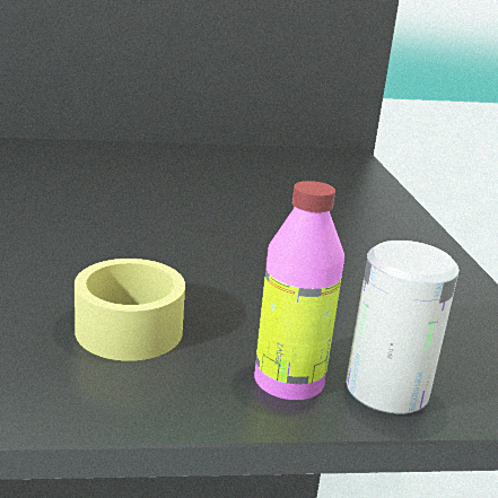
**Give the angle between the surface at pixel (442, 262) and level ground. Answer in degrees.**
0

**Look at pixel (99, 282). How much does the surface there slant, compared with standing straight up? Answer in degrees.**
0

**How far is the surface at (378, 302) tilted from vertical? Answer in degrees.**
0

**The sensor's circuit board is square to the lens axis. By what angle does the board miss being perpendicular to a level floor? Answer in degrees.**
25

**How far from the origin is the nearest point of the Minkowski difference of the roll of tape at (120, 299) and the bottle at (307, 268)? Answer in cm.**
7.4

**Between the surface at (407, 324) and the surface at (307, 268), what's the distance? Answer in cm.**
8.3

